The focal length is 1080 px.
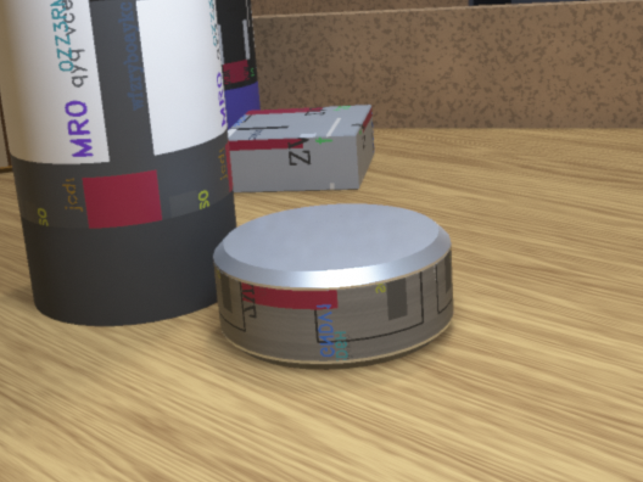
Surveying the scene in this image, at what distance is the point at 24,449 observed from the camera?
322 millimetres

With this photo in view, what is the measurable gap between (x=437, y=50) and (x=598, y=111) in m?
0.104

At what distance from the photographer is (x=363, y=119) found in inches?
23.45

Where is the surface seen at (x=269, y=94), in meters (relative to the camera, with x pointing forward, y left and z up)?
(0.729, 0.035, 0.100)

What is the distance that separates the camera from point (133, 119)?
388 millimetres

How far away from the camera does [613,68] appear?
0.649 m

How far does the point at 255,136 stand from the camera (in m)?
0.573

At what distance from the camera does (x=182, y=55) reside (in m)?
0.393

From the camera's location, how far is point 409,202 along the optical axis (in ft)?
1.778

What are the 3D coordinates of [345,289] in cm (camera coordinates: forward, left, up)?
(34.9, -0.8, -1.5)

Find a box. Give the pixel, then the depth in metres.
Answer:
[301,149], 0.568 metres

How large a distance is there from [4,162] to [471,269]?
1.130ft

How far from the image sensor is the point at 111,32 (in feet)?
1.237

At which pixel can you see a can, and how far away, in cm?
(334,285), 34.9 cm
